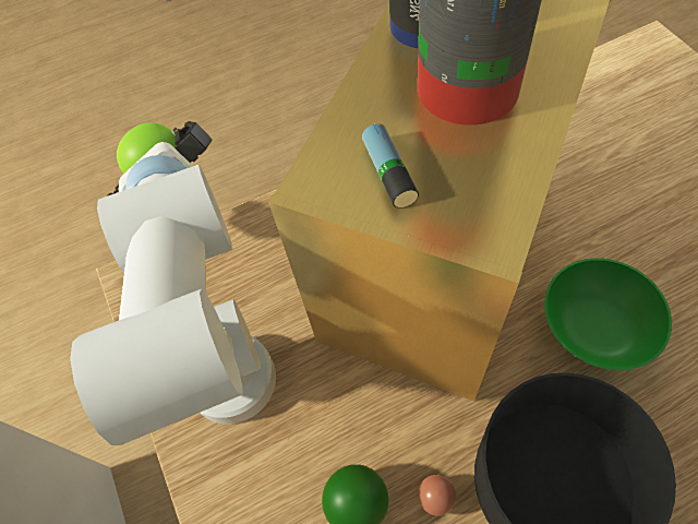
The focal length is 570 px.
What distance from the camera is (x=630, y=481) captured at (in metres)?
0.586

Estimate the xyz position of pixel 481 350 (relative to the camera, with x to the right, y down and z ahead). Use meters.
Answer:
(0.121, 0.081, 0.520)

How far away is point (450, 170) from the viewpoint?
1.478 feet

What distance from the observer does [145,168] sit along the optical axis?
54.6cm

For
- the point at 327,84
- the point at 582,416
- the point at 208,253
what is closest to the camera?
the point at 208,253

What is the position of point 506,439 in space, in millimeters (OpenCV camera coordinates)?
(171, 192, 618)

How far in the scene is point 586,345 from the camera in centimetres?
66.2

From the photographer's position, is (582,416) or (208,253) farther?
(582,416)

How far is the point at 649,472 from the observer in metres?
0.547

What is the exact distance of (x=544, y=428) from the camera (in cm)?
62.0

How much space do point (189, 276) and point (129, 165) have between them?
1.212 ft

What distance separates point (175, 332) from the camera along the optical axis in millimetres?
357

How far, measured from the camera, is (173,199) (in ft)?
1.479

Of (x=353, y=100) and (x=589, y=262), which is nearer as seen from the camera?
(x=353, y=100)

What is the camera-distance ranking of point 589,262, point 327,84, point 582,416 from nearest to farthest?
point 582,416 < point 589,262 < point 327,84

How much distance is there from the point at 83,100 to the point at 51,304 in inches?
29.58

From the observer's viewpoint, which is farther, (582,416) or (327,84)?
(327,84)

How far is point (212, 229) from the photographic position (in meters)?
0.458

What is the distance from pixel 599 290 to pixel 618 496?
235 mm

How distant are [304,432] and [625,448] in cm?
34.1

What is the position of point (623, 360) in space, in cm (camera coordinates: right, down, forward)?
(30.9, 11.1, 63.7)

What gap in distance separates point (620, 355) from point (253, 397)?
41.7 cm

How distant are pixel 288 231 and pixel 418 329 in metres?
0.156
